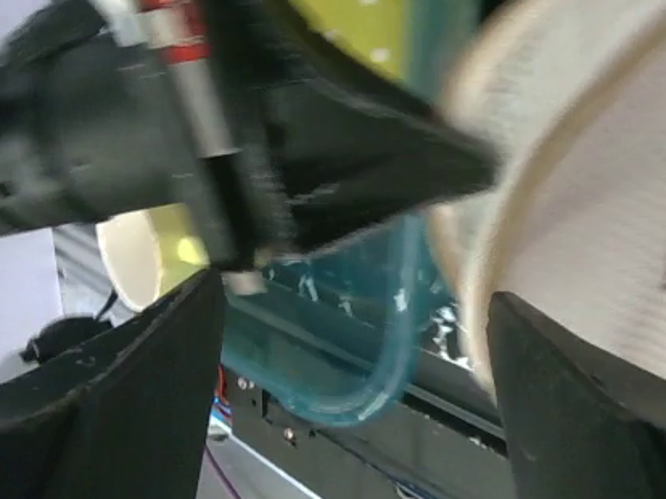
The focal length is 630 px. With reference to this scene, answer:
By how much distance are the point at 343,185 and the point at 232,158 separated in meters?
0.040

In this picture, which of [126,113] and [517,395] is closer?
[517,395]

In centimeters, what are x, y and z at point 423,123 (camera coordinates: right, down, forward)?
(2.9, -4.0, 19.9)

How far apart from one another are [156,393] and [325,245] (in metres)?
0.121

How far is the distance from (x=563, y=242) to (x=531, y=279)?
14mm

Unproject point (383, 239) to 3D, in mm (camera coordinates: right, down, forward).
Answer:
(31, -7, 388)

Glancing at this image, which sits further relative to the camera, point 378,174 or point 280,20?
point 378,174

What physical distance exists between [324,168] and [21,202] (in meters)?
0.093

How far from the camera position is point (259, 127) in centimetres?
18.3

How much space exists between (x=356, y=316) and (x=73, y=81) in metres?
0.276

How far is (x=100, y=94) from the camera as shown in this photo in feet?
0.590

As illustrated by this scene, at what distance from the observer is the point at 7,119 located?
0.608 feet

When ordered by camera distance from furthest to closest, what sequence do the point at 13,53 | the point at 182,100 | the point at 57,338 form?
the point at 57,338 > the point at 13,53 > the point at 182,100

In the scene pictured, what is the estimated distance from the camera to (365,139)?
19.9 centimetres

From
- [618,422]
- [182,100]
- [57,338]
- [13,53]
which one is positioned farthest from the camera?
[57,338]

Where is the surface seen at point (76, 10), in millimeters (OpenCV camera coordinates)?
(-77, -72, 189)

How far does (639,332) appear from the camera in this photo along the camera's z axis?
7.52 inches

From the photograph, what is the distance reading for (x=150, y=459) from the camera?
0.100m

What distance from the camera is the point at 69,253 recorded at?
29.79 inches

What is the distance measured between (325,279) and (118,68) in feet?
0.901

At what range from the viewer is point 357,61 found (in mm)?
203

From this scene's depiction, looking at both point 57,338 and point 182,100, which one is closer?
point 182,100

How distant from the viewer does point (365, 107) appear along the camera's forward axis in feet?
0.625
